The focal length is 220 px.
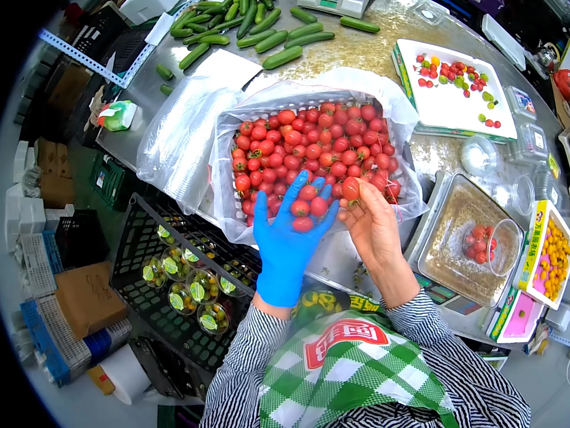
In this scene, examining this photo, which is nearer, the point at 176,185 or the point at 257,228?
the point at 257,228

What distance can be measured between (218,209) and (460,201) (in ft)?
1.67

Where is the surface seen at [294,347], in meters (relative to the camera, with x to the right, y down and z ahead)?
(0.007, 0.186, 0.265)

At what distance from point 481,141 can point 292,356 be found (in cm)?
67.4

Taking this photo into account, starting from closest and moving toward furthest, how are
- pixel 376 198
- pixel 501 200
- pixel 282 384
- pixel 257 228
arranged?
pixel 282 384 → pixel 376 198 → pixel 257 228 → pixel 501 200

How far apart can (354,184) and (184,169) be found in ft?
1.22

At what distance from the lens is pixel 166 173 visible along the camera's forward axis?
1.429ft

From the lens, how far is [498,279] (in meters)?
0.35

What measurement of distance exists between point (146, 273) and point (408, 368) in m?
0.78

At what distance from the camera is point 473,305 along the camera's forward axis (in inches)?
16.02

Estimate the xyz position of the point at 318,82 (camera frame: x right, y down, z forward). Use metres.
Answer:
(0.052, -0.236, 0.339)

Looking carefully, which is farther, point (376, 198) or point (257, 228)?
point (257, 228)

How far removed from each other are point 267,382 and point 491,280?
1.872 ft

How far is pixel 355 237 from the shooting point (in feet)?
1.03

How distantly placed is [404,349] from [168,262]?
2.196 ft

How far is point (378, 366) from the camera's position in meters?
0.15

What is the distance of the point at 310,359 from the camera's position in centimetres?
23.3

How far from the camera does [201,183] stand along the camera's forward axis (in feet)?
1.57

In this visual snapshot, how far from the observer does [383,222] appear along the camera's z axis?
0.26 m

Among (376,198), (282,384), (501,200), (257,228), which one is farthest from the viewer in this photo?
(501,200)

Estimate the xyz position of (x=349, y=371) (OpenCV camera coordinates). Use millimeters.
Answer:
(52, 141, 152)

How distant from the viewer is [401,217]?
34.2 cm

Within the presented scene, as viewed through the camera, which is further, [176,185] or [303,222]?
[176,185]
